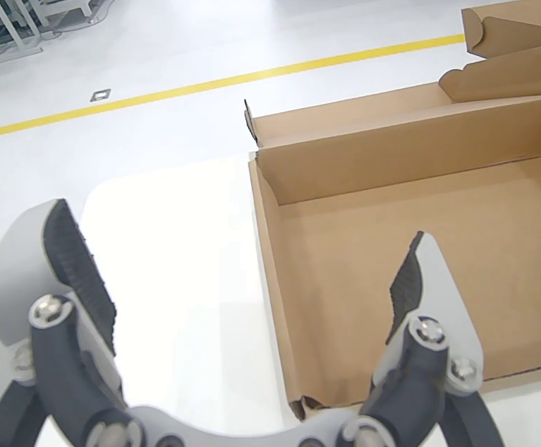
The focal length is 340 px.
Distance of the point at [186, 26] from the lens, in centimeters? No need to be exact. 231 centimeters.
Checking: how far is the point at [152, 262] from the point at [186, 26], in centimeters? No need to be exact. 250 centimeters.
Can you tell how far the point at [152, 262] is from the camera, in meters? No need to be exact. 0.33 meters.
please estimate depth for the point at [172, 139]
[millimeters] 1522 millimeters.
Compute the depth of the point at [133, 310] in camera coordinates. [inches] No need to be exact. 12 inches.
